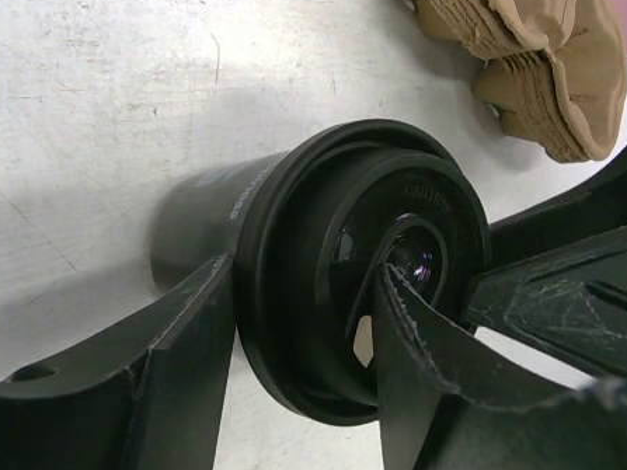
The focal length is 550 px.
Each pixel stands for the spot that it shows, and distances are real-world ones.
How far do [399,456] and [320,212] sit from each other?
6.3 centimetres

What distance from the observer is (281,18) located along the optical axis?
252mm

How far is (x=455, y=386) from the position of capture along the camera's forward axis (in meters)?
0.070

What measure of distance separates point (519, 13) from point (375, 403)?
0.784 feet

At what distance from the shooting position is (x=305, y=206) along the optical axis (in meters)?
0.139

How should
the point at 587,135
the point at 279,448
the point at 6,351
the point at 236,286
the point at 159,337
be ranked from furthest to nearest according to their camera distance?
the point at 587,135
the point at 279,448
the point at 6,351
the point at 236,286
the point at 159,337

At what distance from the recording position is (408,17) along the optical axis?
311 mm

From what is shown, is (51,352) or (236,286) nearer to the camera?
(236,286)

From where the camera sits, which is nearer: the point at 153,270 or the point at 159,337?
the point at 159,337

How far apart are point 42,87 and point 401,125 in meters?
0.123

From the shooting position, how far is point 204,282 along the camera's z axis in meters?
0.123

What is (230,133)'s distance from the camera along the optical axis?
0.779ft

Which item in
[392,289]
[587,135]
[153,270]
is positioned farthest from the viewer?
[587,135]

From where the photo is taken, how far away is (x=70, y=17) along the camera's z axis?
0.626ft

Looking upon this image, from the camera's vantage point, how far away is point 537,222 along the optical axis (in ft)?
0.688

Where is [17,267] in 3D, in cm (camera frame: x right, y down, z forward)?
(-9.9, 1.1, 18.6)

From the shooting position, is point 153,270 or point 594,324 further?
point 153,270

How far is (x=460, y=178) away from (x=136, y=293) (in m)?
0.129

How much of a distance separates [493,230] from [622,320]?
6.3 centimetres

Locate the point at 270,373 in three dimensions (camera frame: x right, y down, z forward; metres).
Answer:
(-0.011, 0.034, 0.139)

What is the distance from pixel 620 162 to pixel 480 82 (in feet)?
0.505

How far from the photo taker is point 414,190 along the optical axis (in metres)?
0.153

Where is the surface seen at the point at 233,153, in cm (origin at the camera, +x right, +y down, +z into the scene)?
(-3.5, -3.5, 23.9)
